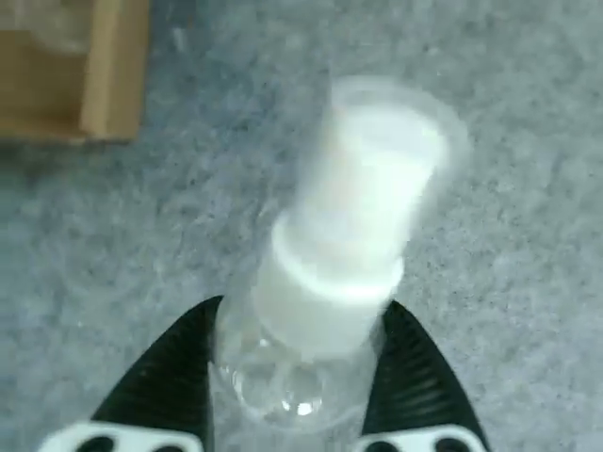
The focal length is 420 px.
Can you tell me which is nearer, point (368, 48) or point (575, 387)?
point (368, 48)

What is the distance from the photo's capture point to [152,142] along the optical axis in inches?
6.03

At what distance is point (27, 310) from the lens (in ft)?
0.53

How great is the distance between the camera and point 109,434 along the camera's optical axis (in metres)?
0.07

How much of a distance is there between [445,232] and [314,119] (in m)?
0.07

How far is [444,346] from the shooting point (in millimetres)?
182

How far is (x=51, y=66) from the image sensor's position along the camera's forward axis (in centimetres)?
14.3

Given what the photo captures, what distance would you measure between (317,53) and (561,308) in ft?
0.48

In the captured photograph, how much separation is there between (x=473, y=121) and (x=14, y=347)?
19.7cm

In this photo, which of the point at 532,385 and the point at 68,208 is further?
the point at 532,385

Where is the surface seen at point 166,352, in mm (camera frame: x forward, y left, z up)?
(95, 32, -28)

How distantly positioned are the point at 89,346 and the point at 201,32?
125mm

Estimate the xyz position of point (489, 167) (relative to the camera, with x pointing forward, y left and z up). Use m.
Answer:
(0.168, -0.070, 0.023)

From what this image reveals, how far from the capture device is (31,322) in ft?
0.53

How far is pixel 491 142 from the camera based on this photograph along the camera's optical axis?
0.17 meters

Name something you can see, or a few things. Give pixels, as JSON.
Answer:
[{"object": "bottle", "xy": [283, 392]}]

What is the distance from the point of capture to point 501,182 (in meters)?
0.17

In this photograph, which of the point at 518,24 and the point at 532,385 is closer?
the point at 518,24
